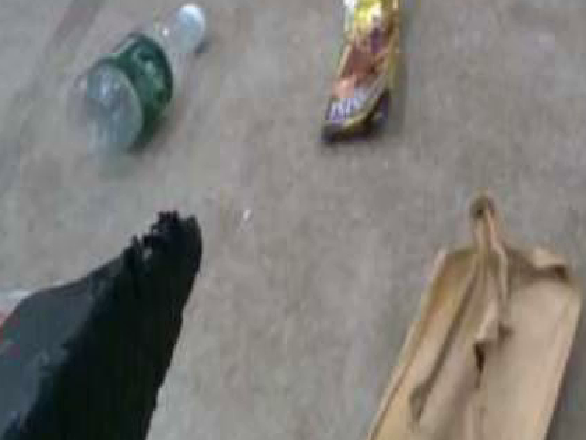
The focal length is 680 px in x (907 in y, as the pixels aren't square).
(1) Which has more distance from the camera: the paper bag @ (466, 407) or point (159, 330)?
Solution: paper bag @ (466, 407)
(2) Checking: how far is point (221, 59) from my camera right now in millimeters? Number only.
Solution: 747
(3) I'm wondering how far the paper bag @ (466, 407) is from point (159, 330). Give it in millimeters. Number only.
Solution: 296
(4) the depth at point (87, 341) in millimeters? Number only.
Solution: 86
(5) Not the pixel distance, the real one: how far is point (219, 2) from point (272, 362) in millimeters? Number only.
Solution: 438
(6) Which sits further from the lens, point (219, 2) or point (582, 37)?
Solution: point (219, 2)
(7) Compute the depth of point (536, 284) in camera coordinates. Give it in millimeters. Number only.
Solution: 402
